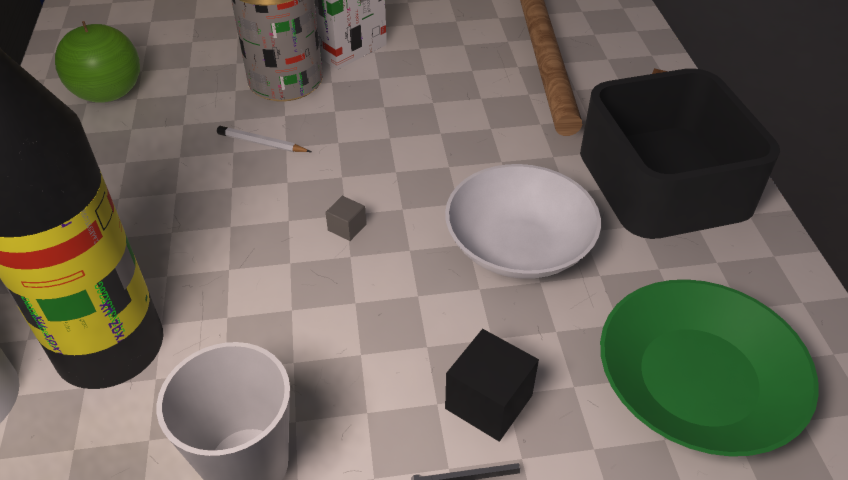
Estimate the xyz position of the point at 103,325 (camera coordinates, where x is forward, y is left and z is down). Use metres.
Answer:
(0.496, 0.203, 0.054)

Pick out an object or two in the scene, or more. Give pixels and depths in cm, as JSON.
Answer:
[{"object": "cup", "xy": [229, 412], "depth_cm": 49.5}, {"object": "pencil", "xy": [260, 139], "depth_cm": 70.8}]

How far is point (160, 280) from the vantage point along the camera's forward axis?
602mm

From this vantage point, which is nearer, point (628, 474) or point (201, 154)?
point (628, 474)

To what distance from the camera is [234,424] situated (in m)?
0.503

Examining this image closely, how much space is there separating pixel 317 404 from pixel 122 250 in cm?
16.1

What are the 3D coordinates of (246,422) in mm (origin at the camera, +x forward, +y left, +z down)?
(505, 114, 118)

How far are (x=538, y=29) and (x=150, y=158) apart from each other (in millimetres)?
402

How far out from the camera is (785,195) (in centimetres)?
156.6

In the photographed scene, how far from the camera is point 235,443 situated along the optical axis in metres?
0.502

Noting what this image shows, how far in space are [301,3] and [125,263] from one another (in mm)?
311

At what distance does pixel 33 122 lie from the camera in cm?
40.2

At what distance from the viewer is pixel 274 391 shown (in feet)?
1.548

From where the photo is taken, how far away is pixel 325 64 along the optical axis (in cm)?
80.1

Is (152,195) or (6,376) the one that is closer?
(6,376)

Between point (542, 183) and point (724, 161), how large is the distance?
169mm

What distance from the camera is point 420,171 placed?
0.688 metres

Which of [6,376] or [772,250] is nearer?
[6,376]
